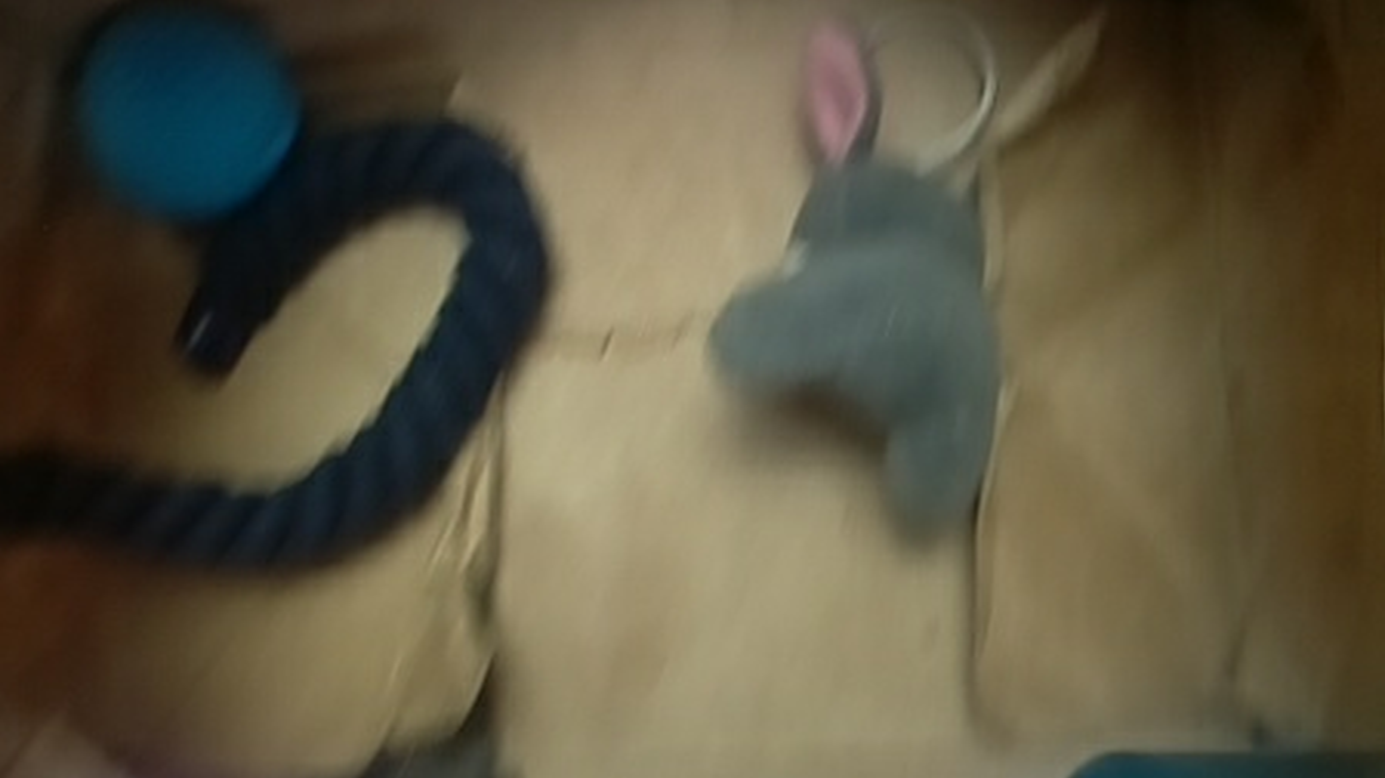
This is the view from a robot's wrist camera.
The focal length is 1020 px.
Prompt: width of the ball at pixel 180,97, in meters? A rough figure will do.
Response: Around 0.04 meters.

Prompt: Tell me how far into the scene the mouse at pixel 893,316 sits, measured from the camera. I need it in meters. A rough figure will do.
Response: Around 0.17 meters.

